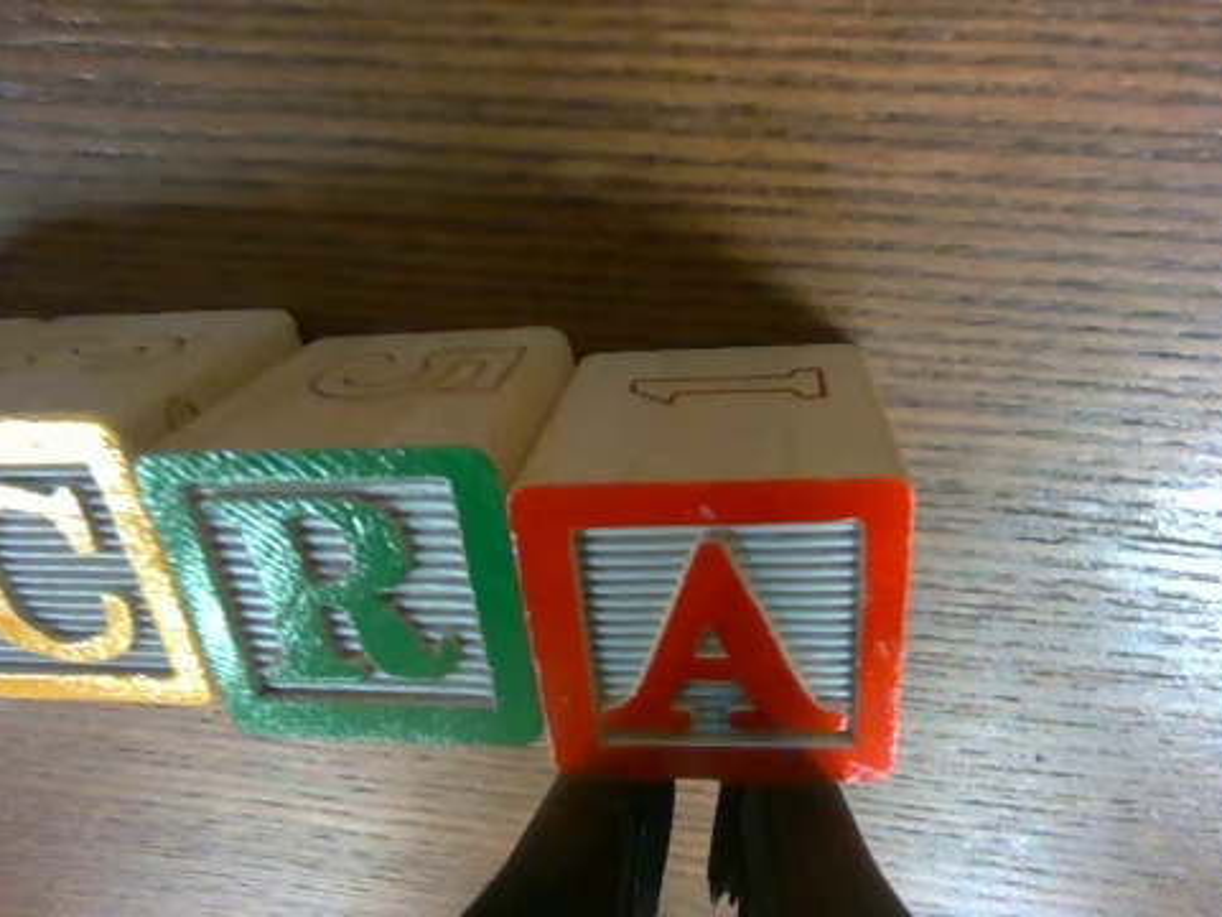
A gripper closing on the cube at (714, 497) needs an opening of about 2.9 centimetres.
